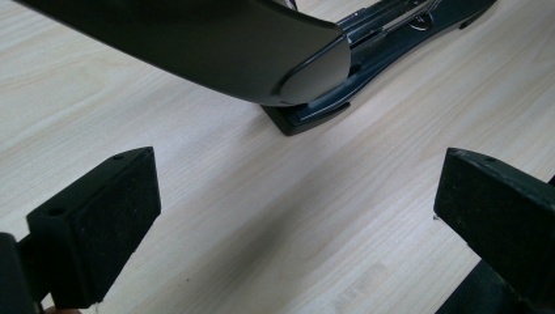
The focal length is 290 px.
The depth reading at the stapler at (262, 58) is 88 mm.
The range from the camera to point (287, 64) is 99 mm.
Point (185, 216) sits 162 mm from the camera.
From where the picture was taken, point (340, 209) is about 174 mm away.
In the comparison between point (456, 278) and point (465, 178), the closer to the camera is point (465, 178).
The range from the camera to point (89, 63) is 186 mm.
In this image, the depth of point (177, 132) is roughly 177 mm.
